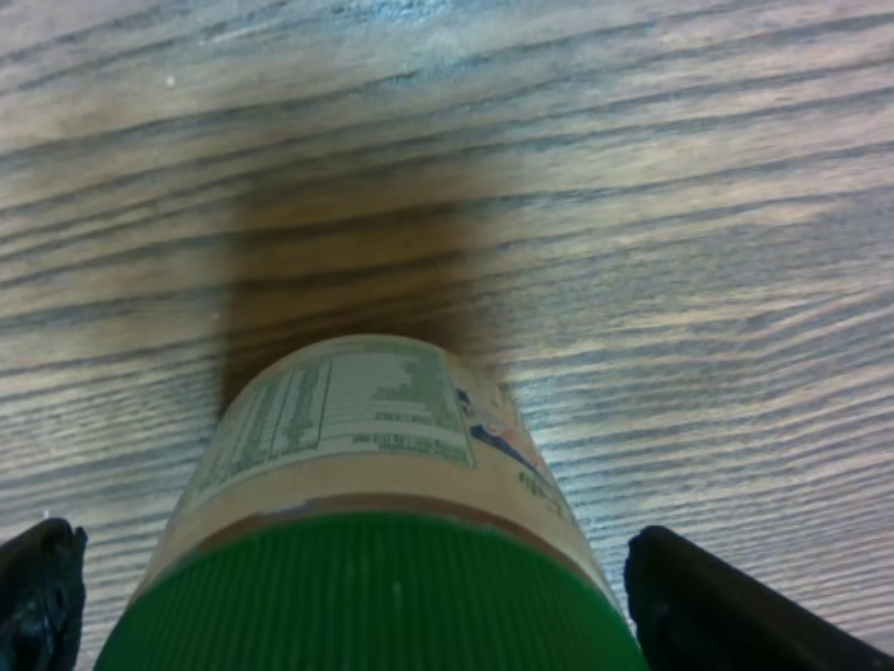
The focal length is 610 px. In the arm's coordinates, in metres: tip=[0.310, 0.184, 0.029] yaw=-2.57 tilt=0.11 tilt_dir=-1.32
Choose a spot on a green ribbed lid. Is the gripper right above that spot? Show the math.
Green ribbed lid: at (349, 589)
Going straight down, the gripper lands at: (364, 440)
Gap right in the picture ≈ -0.003 m
Gap up in the picture ≈ 0.022 m (as if seen from straight overhead; perspective puts the point's pixel below the landing spot)
Picture right, in the arm's axes = (cos(yaw), sin(yaw)) = (cos(-2.57), sin(-2.57)) = (-0.841, -0.541)
Picture up, in the arm's axes = (-sin(yaw), cos(yaw)) = (0.541, -0.841)
Move = gap right * picture right + gap up * picture up = -0.003 * (-0.841, -0.541) + 0.022 * (0.541, -0.841) = (0.014, -0.017) m
Goal = tip + move = (0.310, 0.184) + (0.014, -0.017) = (0.324, 0.167) m
Length of the move = sqrt(0.014^2 + (-0.017)^2) = 0.022 m
Lined up (within 0.02 m)? 0.022 >= 0.02, so no
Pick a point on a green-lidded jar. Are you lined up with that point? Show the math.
Green-lidded jar: at (373, 548)
Going straight down, the gripper lands at: (364, 440)
Gap right in the picture ≈ -0.001 m
Gap up in the picture ≈ 0.023 m (as if seen from straight overhead; perspective puts the point's pixel below the landing spot)
Picture right, in the arm's axes = (cos(yaw), sin(yaw)) = (cos(-2.57), sin(-2.57)) = (-0.841, -0.541)
Picture up, in the arm's axes = (-sin(yaw), cos(yaw)) = (0.541, -0.841)
Move = gap right * picture right + gap up * picture up = -0.001 * (-0.841, -0.541) + 0.023 * (0.541, -0.841) = (0.013, -0.019) m
Goal = tip + move = (0.310, 0.184) + (0.013, -0.019) = (0.323, 0.165) m
Length of the move = sqrt(0.013^2 + (-0.019)^2) = 0.023 m
Lined up (within 0.02 m)? 0.023 >= 0.02, so no
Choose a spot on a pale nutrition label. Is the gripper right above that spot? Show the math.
Pale nutrition label: at (362, 399)
Going straight down, the gripper lands at: (364, 440)
Gap right in the picture ≈ -0.001 m
Gap up in the picture ≈ 0.026 m
Picture right, in the arm's axes = (cos(yaw), sin(yaw)) = (cos(-2.57), sin(-2.57)) = (-0.841, -0.541)
Picture up, in the arm's axes = (-sin(yaw), cos(yaw)) = (0.541, -0.841)
Move = gap right * picture right + gap up * picture up = -0.001 * (-0.841, -0.541) + 0.026 * (0.541, -0.841) = (0.015, -0.021) m
Goal = tip + move = (0.310, 0.184) + (0.015, -0.021) = (0.325, 0.163) m
Length of the move = sqrt(0.015^2 + (-0.021)^2) = 0.026 m
Lined up (within 0.02 m)? 0.026 >= 0.02, so no
